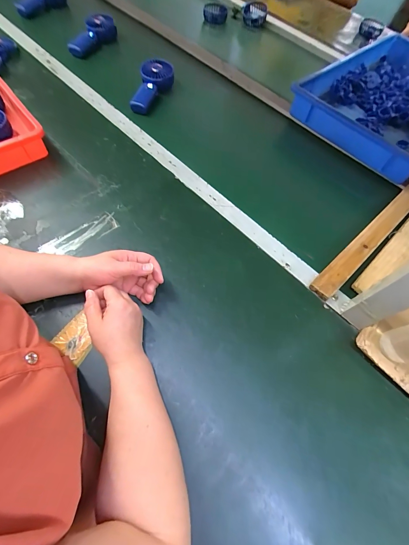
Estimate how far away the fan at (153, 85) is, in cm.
68.5
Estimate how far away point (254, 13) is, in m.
0.94
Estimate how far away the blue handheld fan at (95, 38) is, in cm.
78.6
